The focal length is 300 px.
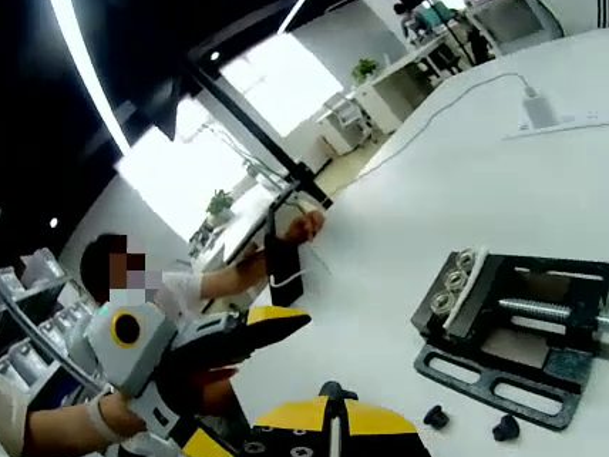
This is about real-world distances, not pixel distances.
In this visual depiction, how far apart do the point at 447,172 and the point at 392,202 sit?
0.392 feet

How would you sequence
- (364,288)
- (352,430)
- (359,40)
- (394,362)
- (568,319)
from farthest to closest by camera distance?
(359,40) → (364,288) → (394,362) → (568,319) → (352,430)

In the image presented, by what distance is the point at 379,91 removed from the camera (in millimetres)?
3483

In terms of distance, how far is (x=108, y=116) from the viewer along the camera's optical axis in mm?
2356

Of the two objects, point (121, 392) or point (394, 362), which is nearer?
point (121, 392)

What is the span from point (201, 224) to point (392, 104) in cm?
291.3

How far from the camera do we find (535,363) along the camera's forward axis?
0.138 metres

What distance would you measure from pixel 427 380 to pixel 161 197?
4436mm

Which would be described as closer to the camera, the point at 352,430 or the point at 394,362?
the point at 352,430

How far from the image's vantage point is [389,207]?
53.4 centimetres

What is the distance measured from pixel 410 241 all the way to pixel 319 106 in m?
4.863

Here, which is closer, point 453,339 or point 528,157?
point 453,339

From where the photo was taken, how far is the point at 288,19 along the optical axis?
4.228m

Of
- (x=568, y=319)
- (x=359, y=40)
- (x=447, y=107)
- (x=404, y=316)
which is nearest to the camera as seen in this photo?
(x=568, y=319)

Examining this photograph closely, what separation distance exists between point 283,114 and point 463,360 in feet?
16.103

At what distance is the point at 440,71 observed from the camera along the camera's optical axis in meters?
3.301

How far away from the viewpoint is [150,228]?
13.301ft

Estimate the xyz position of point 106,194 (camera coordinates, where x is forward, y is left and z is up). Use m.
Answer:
(3.838, 3.007, 0.575)

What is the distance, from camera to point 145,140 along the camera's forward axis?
153.49 inches

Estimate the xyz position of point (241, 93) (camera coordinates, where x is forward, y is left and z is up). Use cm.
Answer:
(445.1, 104.1, 218.3)

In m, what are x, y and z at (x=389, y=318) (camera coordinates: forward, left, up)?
(0.321, -0.096, -0.101)

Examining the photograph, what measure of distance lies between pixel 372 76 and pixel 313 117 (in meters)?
1.294

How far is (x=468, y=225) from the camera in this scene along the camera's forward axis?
32.7cm
